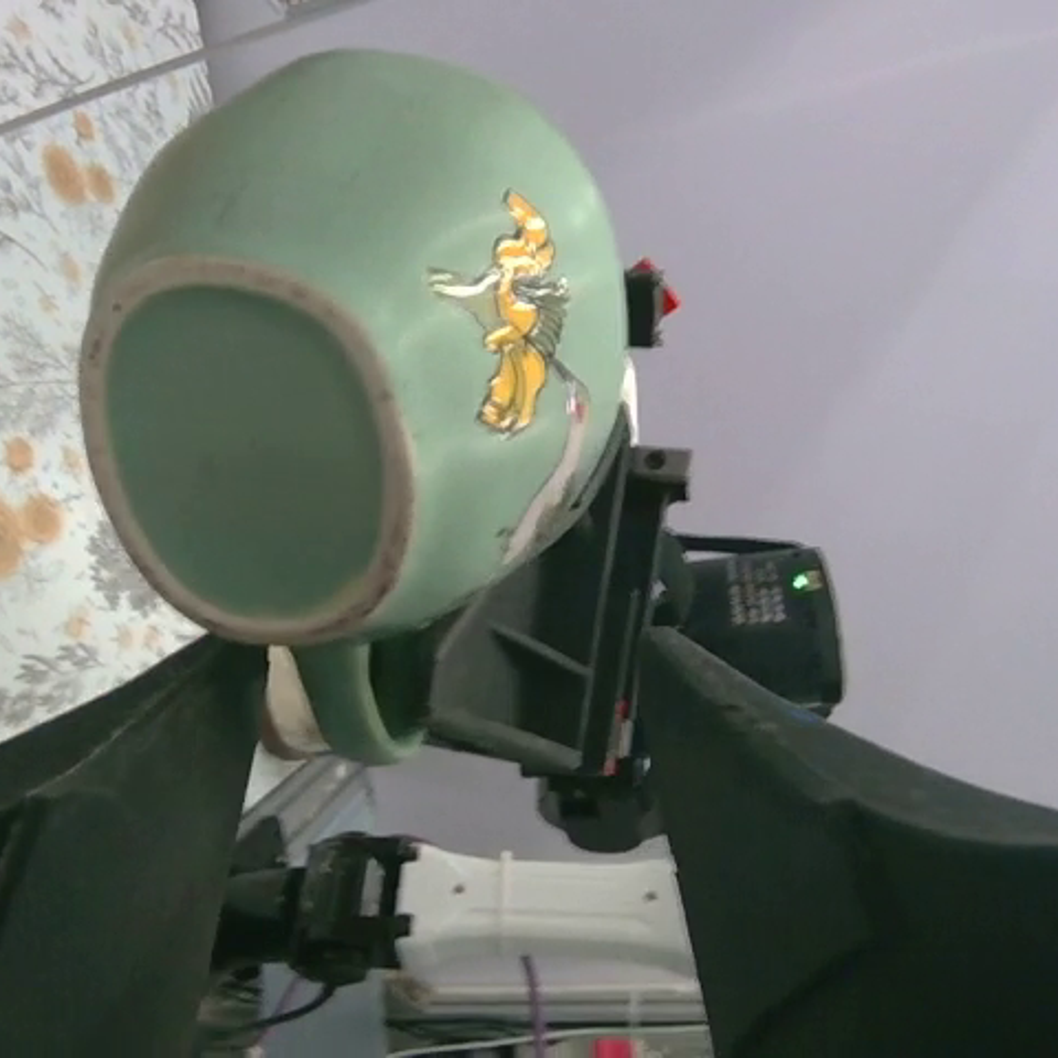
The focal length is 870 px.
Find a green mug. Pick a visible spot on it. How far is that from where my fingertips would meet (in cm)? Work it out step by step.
Where the fingertips would meet: at (448, 641), depth ≈ 14.9 cm
Green mug: at (353, 342), depth ≈ 9.2 cm
Forward = object depth − fingertip depth = 9.2 − 14.9 = -5.7 cm
Right of the fingertips ≈ -1.0 cm
Down from the fingertips ≈ -3.9 cm
Total distance = √(forward² + right² + down²) = √((-5.7)² + (-1.0)² + (-3.9)²) = 7.0 cm
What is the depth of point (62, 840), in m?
0.072
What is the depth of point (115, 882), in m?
0.084
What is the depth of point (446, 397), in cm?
10.0
